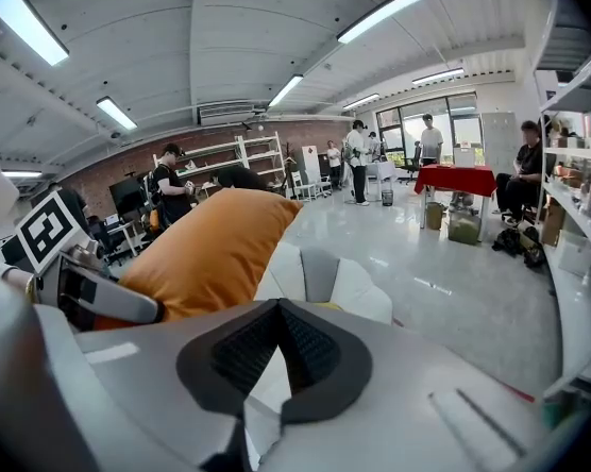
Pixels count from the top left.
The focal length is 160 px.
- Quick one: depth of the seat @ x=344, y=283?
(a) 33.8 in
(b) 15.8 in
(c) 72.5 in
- (a)
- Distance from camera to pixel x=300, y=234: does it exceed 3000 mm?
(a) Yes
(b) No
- (b)
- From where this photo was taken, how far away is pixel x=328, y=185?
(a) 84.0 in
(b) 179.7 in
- (b)
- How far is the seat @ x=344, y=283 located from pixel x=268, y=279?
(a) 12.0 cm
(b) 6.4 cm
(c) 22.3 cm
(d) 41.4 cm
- (d)
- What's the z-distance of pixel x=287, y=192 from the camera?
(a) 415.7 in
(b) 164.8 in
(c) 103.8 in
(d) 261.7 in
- (b)
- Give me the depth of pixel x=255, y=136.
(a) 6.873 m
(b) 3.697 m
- (b)
